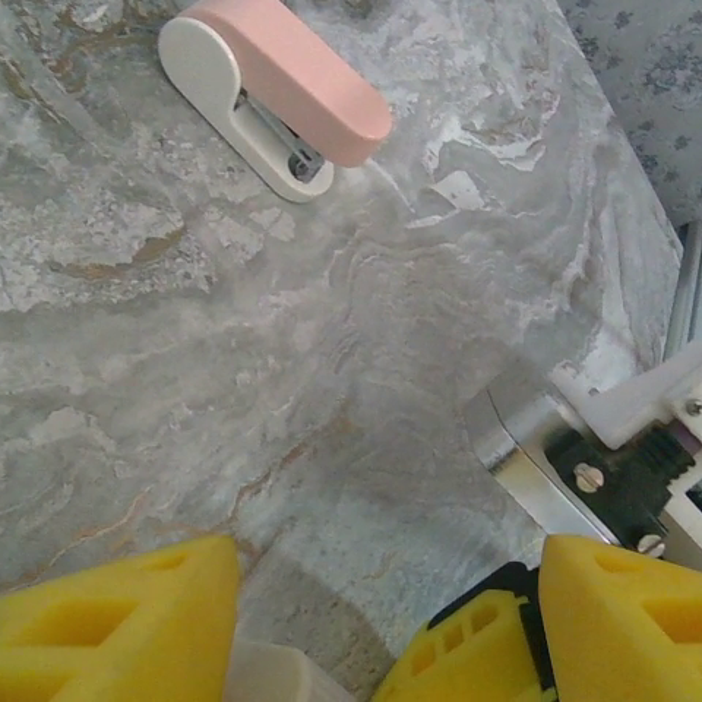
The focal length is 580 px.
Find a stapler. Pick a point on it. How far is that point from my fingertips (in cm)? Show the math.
Where the fingertips would meet: pixel (389, 567), depth ≈ 9.3 cm
Stapler: pixel (268, 84), depth ≈ 16.3 cm
Ahead = object depth − fingertip depth = 16.3 − 9.3 = 7.0 cm
Right of the fingertips ≈ -3.4 cm
Down from the fingertips ≈ -11.1 cm
Total distance = √(ahead² + right² + down²) = √(7.0² + (-3.4)² + (-11.1)²) = 13.6 cm
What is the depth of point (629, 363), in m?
0.36
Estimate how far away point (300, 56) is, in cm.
16.2
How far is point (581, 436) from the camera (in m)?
0.12
